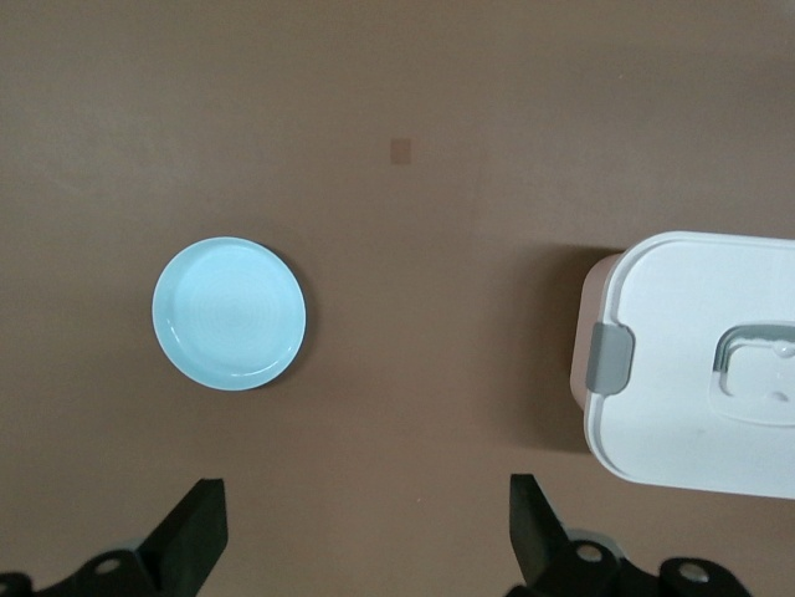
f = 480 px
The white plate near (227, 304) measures 0.18 m across.
